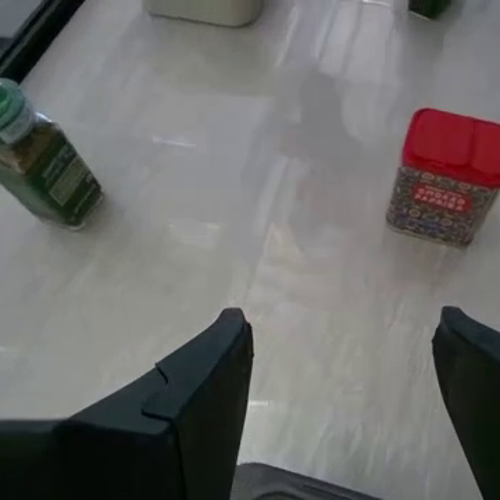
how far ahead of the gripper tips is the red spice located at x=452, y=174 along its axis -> 17.4 centimeters
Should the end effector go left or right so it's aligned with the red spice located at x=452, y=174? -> Right
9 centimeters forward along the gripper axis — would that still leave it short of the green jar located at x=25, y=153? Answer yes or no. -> Yes
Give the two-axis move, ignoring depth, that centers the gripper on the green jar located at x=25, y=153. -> Left 18.9 centimeters, up 1.9 centimeters
